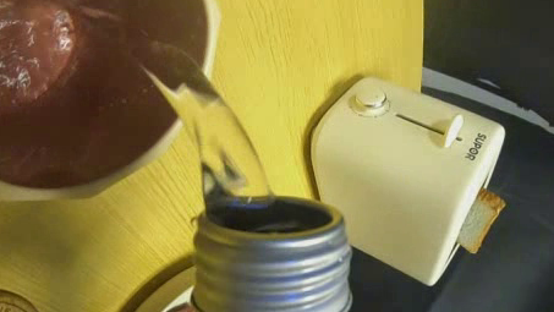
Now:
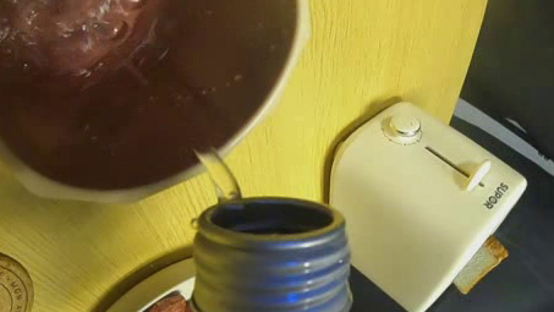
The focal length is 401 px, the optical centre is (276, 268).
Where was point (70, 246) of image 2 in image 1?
[70, 274]
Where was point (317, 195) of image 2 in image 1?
[304, 184]
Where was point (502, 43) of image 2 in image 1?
[450, 5]
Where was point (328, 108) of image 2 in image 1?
[292, 97]
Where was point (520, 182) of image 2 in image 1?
[497, 130]
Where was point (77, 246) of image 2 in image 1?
[77, 274]
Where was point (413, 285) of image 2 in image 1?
[418, 253]
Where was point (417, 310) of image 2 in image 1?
[430, 278]
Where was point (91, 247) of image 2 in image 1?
[91, 273]
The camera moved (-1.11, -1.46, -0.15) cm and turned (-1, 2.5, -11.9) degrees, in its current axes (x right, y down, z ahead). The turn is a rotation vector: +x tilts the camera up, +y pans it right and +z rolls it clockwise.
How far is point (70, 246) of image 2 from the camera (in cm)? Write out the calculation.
In image 1: (70, 274)
Lens distortion: too large to triangulate
Depth by eye ≈ 25.0 cm
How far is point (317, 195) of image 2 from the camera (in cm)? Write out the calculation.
In image 1: (304, 184)
Lens distortion: too large to triangulate
Depth by eye ≈ 43.6 cm
